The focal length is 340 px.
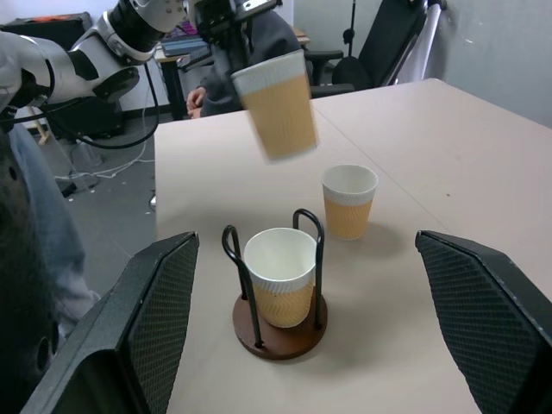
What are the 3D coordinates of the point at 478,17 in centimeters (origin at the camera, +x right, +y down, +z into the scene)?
(59.3, -55.0, 97.4)

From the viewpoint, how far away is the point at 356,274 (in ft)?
1.35

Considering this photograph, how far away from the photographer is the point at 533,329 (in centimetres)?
6.0

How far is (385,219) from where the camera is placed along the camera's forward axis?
49.4 centimetres

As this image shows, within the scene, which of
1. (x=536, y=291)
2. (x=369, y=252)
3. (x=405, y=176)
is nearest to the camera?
(x=536, y=291)

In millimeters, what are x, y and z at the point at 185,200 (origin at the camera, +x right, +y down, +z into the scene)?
(-146, -12, 566)

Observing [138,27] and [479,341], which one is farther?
[138,27]

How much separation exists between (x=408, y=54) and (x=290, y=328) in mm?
1036

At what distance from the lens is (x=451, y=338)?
0.09m

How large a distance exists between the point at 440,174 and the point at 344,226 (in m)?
0.25

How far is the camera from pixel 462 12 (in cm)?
100.7

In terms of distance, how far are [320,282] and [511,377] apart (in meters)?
0.25

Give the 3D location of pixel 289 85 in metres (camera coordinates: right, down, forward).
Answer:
(0.015, -0.111, 0.310)

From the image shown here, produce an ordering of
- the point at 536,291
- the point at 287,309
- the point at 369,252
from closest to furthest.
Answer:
the point at 536,291 → the point at 287,309 → the point at 369,252

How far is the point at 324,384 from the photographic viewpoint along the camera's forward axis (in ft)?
1.03

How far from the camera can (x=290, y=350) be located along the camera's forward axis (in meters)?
0.34

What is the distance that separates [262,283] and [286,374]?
0.10 m

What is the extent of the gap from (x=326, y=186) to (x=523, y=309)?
0.37 metres

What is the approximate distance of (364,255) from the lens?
1.436ft

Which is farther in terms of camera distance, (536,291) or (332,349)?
(332,349)

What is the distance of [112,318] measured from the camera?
0.203 ft

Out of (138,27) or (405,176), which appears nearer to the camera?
(138,27)

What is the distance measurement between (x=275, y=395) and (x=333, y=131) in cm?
55.7
